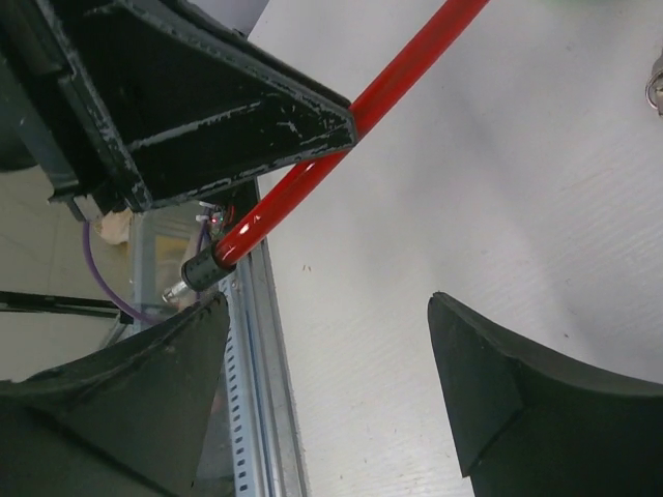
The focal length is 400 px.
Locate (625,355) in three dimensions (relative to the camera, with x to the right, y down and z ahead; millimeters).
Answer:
(128, 46, 174)

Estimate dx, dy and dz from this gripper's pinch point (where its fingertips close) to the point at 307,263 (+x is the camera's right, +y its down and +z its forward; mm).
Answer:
(-22, -6, 223)

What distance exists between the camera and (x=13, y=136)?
0.135 metres

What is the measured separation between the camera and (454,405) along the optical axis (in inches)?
4.67

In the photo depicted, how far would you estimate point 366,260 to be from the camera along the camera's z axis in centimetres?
31.2

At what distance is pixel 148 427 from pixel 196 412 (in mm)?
30

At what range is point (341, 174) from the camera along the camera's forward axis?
35.7 centimetres

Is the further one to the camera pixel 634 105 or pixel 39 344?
pixel 39 344

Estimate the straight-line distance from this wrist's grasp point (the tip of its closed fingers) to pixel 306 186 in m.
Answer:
0.047

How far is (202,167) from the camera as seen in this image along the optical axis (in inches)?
5.75

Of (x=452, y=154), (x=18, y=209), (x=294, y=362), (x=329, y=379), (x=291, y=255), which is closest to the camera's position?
(x=452, y=154)

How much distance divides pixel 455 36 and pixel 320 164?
0.070m

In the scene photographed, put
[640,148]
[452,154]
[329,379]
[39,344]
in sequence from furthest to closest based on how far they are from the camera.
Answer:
[39,344] > [329,379] > [452,154] > [640,148]

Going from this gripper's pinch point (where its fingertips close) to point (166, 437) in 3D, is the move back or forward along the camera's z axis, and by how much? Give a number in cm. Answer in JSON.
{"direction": "back", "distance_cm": 5.7}

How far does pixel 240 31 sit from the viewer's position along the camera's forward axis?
667 millimetres

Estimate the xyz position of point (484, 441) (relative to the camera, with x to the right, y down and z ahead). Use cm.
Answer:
(3.6, 4.6, 9.6)

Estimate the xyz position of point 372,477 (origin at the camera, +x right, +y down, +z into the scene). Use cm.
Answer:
(2.6, 15.2, 26.8)

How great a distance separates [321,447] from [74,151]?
27.1 cm

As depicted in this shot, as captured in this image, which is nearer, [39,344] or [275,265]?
[275,265]

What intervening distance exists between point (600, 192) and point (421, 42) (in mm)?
117

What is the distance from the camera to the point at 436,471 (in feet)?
0.767

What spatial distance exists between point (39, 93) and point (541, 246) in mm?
222

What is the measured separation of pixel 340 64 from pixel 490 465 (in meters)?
0.378

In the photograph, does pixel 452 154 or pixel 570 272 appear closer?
pixel 570 272

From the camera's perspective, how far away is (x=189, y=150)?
142mm

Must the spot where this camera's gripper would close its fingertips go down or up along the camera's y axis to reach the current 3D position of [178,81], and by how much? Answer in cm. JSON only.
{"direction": "up", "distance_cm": 7.4}

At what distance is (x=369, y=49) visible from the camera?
359 mm
